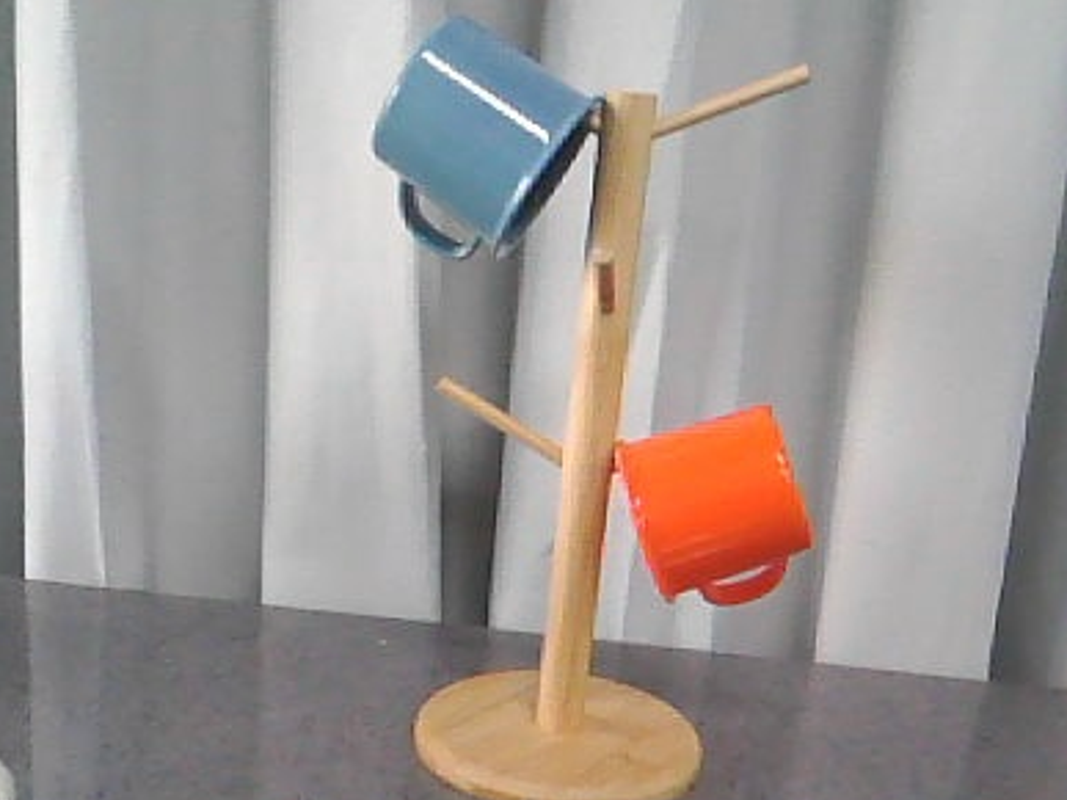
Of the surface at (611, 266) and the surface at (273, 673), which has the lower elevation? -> The surface at (273, 673).
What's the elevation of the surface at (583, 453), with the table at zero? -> 0.14 metres.
